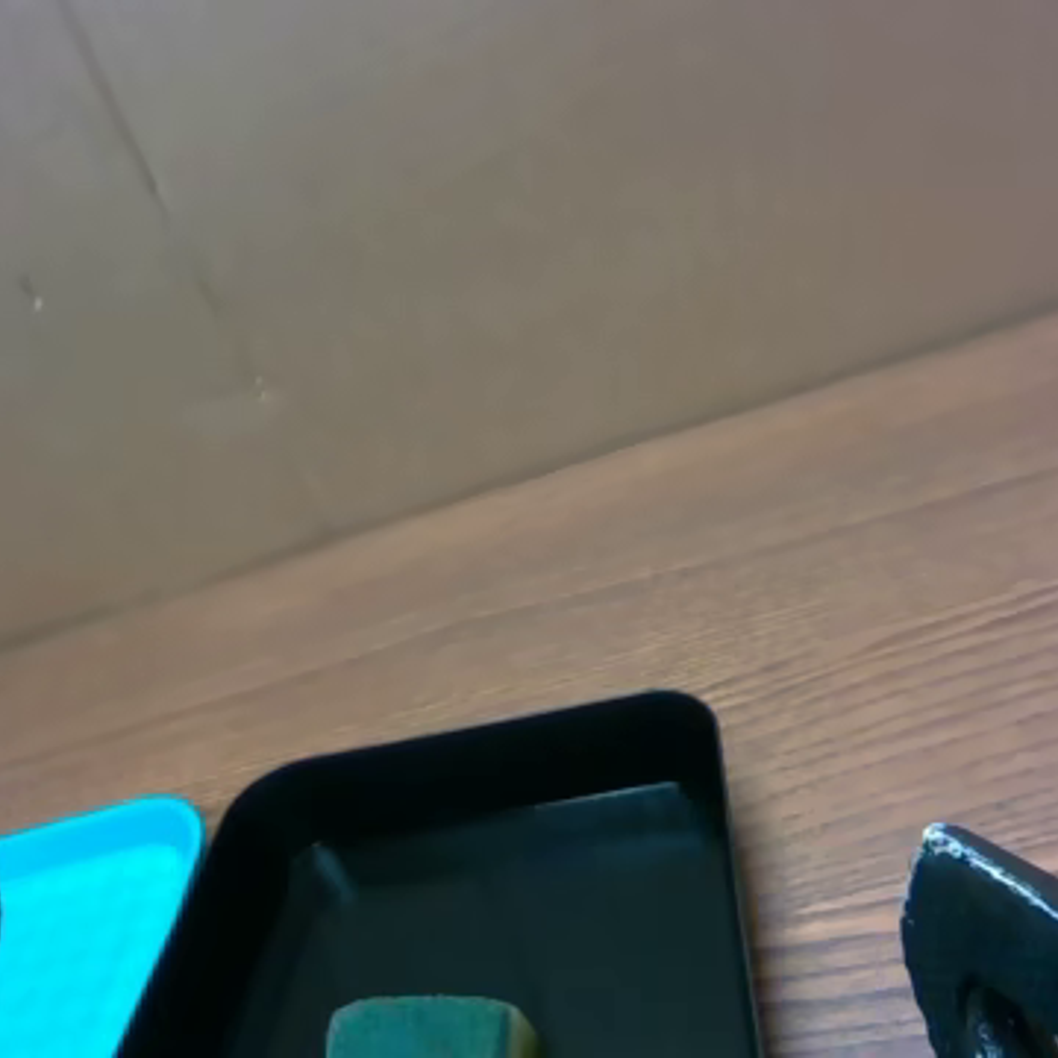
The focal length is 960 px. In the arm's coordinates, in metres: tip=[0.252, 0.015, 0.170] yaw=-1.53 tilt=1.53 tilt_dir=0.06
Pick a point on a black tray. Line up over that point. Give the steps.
Black tray: pixel (483, 853)
Where the gripper would land: below the picture
Error right in the picture ≈ -0.056 m
Error up in the picture ≈ 0.192 m
Picture right, in the arm's axes = (cos(yaw), sin(yaw)) = (cos(-1.53), sin(-1.53)) = (0.041, -0.999)
Picture up, in the arm's axes = (-sin(yaw), cos(yaw)) = (0.999, 0.041)
Move = error right × picture right + error up × picture up = -0.056 × (0.041, -0.999) + 0.192 × (0.999, 0.041) = (0.190, 0.064) m
New position = tip + move = (0.252, 0.015) + (0.190, 0.064) = (0.442, 0.079) m
Distance to move = √(0.190² + 0.064²) = 0.200 m
Already lined up (within 0.02 m)? 0.200 ≥ 0.02, so no
